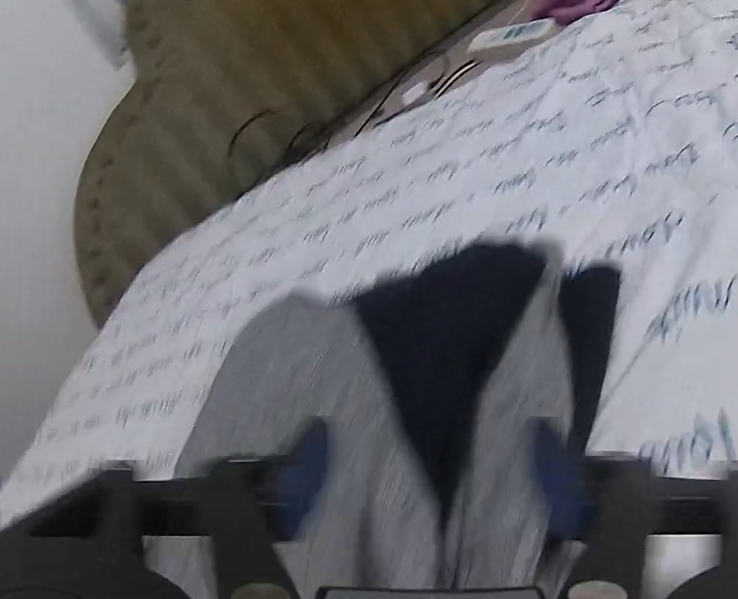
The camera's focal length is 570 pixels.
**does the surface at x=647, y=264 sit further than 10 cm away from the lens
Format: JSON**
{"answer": true}

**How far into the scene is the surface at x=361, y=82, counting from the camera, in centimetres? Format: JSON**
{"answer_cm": 117.4}

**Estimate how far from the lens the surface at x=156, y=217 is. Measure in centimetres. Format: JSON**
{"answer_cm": 107.4}

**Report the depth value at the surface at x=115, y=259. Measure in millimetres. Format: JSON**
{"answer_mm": 1062}

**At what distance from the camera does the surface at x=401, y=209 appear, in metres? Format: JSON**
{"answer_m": 0.480}

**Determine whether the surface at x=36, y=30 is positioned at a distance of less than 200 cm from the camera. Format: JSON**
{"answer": true}

